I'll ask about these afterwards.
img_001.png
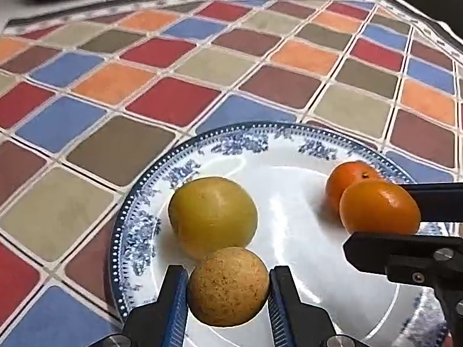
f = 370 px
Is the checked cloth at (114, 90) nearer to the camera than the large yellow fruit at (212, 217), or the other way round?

the large yellow fruit

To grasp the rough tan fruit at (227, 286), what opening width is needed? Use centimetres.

2.4 cm

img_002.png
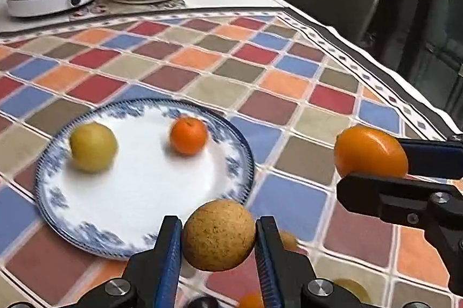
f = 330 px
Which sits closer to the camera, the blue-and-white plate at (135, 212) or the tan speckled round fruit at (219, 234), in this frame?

the tan speckled round fruit

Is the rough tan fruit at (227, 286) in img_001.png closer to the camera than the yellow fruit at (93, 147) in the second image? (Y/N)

Y

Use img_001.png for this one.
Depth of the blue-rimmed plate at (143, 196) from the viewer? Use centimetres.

23.2 cm

